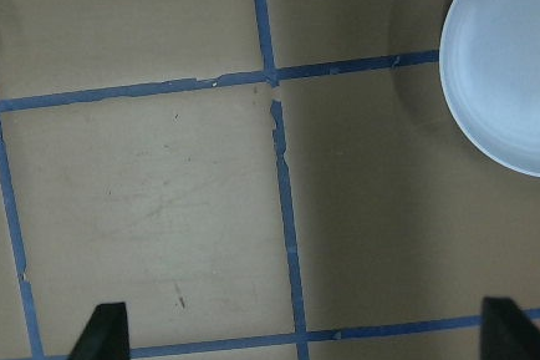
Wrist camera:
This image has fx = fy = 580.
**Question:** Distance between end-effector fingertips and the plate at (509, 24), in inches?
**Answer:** 15.2

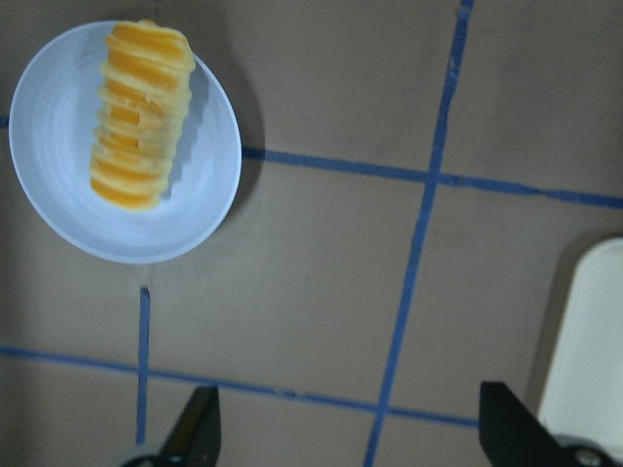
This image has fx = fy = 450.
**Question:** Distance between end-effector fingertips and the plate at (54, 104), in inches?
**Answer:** 14.4

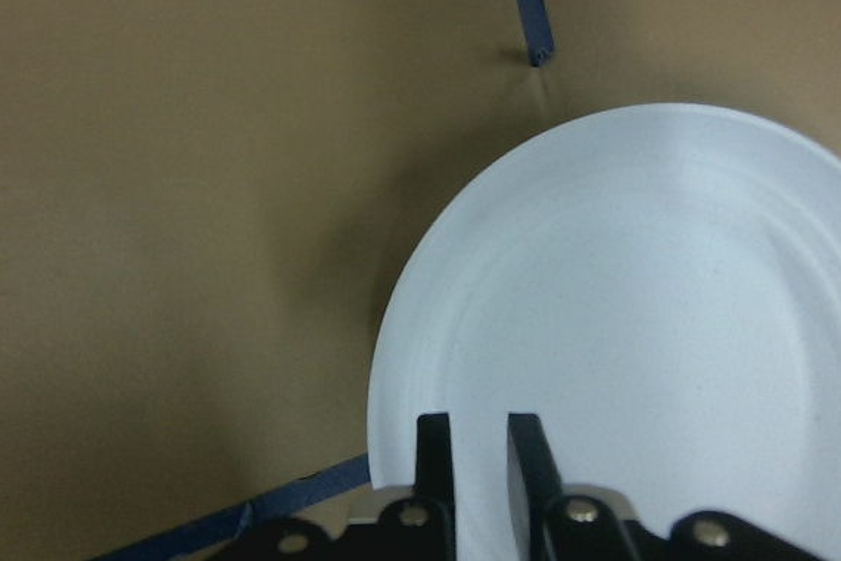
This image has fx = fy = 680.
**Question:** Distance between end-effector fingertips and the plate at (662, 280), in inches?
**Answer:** 4.5

